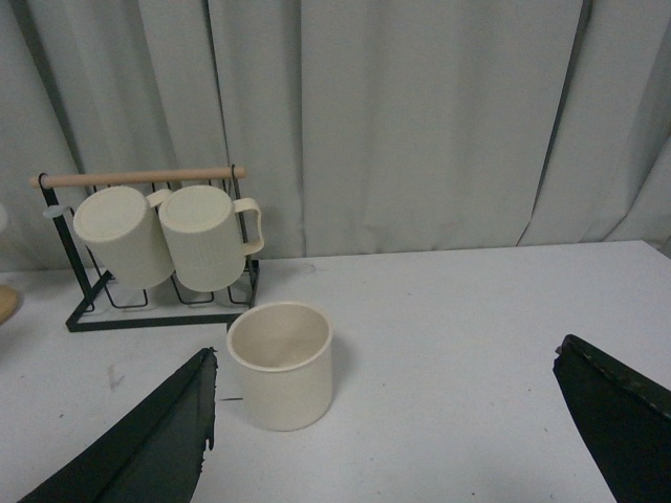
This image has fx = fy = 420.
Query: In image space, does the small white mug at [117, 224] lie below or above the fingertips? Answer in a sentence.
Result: The small white mug at [117, 224] appears above the fingertips in the image.
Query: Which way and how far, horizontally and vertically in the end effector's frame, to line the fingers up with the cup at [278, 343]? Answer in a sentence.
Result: It's 7.0 cm to the left and 23.2 cm down in the gripper's frame.
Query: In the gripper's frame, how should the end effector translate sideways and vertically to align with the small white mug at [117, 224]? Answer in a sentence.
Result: Move the gripper 23.1 cm to the left and 11.4 cm down.
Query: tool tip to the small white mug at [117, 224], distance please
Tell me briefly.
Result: About 40.0 cm from the small white mug at [117, 224].
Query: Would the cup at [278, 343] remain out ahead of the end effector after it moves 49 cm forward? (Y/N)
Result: N
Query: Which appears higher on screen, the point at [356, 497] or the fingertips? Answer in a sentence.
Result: The fingertips are higher in the shot.
